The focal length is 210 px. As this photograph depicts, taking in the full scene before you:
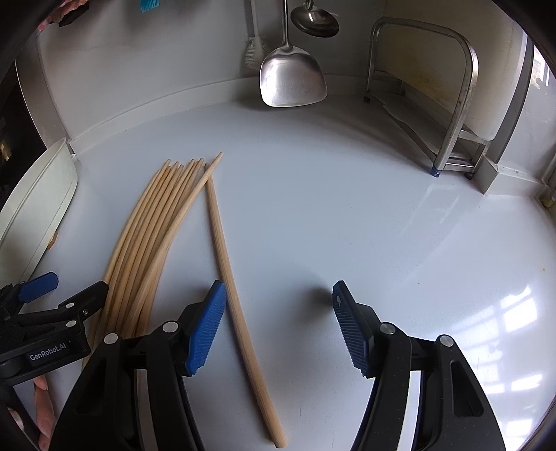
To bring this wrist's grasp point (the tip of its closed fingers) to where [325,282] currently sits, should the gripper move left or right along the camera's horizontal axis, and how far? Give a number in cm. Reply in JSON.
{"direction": "right", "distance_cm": 2.7}

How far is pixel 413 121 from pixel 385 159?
0.311 feet

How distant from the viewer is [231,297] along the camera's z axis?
0.124 metres

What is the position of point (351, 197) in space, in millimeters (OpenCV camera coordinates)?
(60, -32, 168)

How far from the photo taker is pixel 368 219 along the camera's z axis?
15.5 centimetres

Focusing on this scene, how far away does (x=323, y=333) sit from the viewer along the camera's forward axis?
110 mm

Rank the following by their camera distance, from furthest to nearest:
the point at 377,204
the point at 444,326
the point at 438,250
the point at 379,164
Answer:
the point at 379,164 > the point at 377,204 > the point at 438,250 > the point at 444,326

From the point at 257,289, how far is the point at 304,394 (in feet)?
0.228

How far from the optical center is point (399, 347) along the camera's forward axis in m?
0.061

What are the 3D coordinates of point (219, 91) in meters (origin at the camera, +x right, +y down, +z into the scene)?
(-0.103, -0.251, 0.299)

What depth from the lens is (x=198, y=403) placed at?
87 mm

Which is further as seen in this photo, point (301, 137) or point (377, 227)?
point (301, 137)

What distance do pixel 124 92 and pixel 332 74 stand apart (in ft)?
1.284

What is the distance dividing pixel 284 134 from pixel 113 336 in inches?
9.69

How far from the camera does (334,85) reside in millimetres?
299

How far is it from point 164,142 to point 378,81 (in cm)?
35.9

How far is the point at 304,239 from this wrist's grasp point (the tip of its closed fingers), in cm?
4.2

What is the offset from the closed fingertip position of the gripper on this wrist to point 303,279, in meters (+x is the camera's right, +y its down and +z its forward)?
(0.014, -0.010, 0.001)

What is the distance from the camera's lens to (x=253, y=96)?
31.3cm

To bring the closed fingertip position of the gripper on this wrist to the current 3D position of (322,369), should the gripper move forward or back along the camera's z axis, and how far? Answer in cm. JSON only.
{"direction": "back", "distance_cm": 3.1}

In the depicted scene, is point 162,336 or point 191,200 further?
point 191,200

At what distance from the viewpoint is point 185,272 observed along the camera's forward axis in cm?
13.6

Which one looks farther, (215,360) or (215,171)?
(215,171)

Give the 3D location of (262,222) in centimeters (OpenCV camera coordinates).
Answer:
(-1.2, -1.0, 15.7)

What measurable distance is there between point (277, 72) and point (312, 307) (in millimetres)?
282

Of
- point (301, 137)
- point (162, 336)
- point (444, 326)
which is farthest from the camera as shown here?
point (301, 137)

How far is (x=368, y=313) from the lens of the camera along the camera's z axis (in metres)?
0.083
